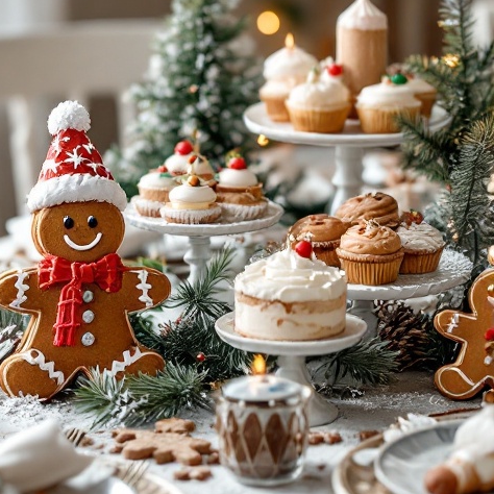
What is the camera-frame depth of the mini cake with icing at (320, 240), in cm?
136.8
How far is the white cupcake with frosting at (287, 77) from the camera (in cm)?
169.3
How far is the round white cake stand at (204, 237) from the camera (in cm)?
143.2
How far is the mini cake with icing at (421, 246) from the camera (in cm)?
134.3
